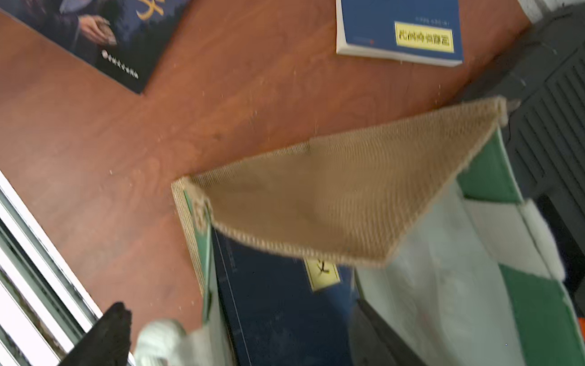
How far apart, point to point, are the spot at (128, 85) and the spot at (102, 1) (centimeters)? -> Roughly 7.9 centimeters.
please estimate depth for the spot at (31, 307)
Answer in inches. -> Roughly 11.2 inches.
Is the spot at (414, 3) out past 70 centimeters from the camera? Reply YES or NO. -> NO.
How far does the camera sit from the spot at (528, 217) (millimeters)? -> Roughly 165 millimeters.
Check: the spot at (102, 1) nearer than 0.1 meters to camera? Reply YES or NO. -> NO.
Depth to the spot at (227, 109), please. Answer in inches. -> Roughly 13.5 inches.
